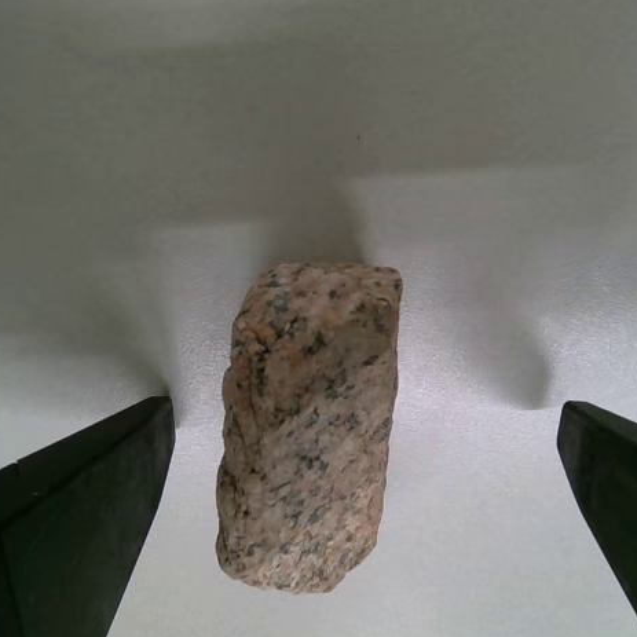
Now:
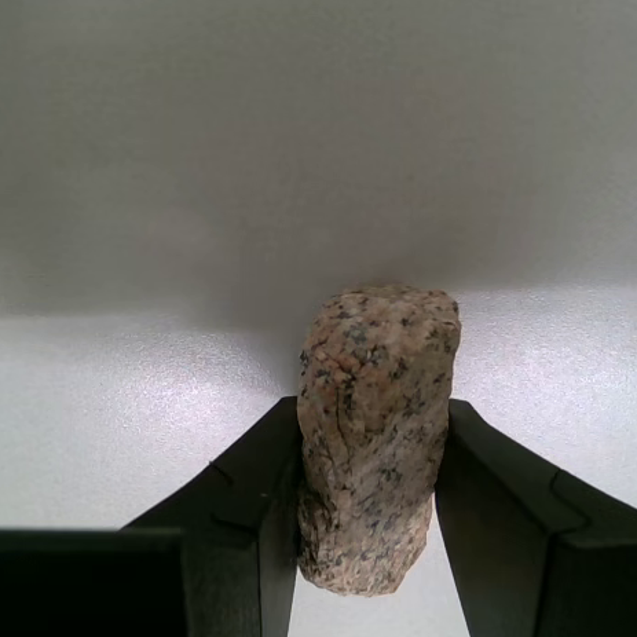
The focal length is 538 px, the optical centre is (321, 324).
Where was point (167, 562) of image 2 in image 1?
on the gripper
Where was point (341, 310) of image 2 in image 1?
[273, 278]
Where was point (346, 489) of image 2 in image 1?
[254, 472]
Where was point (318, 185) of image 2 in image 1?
[262, 146]
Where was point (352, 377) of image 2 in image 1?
[266, 349]
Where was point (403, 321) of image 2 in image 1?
[331, 293]
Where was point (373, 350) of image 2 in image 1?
[293, 321]
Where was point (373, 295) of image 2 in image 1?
[313, 266]
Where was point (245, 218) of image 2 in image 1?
[184, 180]
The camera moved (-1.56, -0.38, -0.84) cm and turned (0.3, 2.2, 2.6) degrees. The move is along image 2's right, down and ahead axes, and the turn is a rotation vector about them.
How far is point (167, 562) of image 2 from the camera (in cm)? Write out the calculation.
In image 1: it moves with the camera, so can't triangulate
Depth ~ 3.5 cm
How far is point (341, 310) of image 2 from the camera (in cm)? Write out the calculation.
In image 1: (273, 278)
Lens distortion: small
With the camera's turn undone = (273, 278) rotated by (-0.3, -2.2, -2.6) degrees = (250, 283)
Disparity in x = 250 - 341 = -91 px
Pixels from centre = 250 - 321 = -71 px
Depth = (focal length * move right - pixels from centre * move ahead) / disparity = (538 * (-1.56) - (-71) * (-0.84)) / (-91) = (-839.28 - 59.64) / (-91) = -898.92 / (-91) = 9.9 cm
